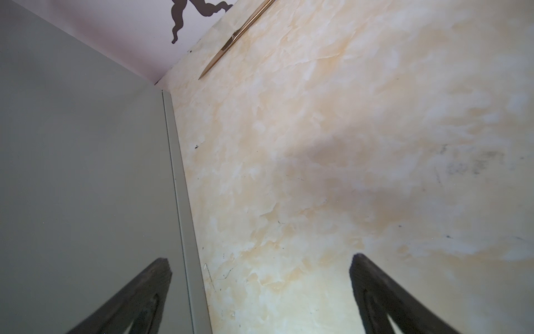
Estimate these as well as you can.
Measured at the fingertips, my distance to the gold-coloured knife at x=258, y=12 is 0.37m.
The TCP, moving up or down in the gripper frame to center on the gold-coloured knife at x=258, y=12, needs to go 0.15m up.
